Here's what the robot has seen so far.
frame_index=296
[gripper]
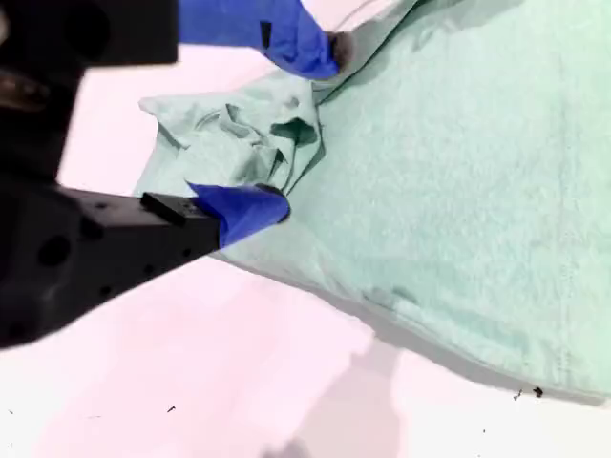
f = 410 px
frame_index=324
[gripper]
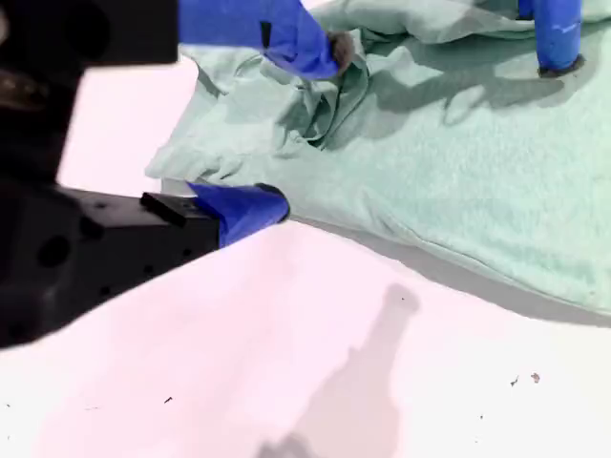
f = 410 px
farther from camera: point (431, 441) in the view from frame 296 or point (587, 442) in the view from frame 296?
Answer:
point (431, 441) in the view from frame 296
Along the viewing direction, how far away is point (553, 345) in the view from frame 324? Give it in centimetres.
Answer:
about 13.1 centimeters
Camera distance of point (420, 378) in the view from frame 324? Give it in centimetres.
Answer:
about 14.8 centimeters
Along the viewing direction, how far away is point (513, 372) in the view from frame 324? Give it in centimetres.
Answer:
about 13.3 centimeters
